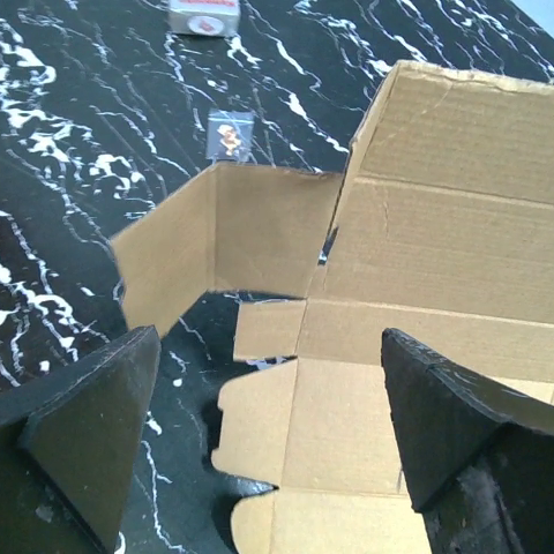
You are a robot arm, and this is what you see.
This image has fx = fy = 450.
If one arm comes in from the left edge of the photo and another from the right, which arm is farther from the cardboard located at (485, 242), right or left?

Left.

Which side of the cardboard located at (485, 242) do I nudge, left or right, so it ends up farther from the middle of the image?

Left.

